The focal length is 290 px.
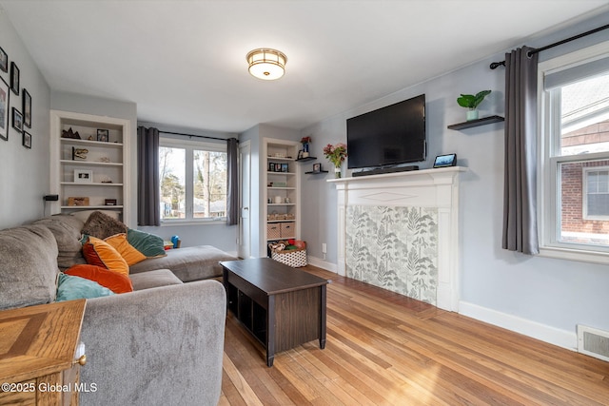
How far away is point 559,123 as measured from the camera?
7.64 ft

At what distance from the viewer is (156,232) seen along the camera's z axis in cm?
494

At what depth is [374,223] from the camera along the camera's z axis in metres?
3.79

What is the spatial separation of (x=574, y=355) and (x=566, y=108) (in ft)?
6.05

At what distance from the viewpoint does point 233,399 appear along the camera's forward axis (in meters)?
1.62

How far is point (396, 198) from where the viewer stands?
350 cm

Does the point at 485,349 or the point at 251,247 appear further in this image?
the point at 251,247

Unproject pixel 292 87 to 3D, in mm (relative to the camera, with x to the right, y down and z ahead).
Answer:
(-136, -1324, 3344)

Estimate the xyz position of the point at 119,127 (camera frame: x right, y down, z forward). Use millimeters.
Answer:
(-2538, -1031, 4020)

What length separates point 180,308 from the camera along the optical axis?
125cm

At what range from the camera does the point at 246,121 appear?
4.75m

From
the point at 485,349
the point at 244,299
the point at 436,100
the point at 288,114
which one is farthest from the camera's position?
the point at 288,114

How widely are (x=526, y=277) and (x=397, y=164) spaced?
172cm

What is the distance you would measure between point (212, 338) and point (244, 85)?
108 inches

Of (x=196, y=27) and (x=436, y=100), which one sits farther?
(x=436, y=100)

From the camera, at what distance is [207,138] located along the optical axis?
5367 millimetres

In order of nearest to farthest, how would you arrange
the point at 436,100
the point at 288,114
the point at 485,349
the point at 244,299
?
the point at 485,349 < the point at 244,299 < the point at 436,100 < the point at 288,114

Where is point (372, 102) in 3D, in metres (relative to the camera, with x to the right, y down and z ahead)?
(0.90, -1.33, 3.86)

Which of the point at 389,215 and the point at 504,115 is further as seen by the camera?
the point at 389,215

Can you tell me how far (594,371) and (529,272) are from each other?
730mm

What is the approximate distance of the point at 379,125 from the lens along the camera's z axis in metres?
3.60

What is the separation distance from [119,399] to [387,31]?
8.93 ft

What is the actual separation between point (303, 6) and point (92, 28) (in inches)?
63.0
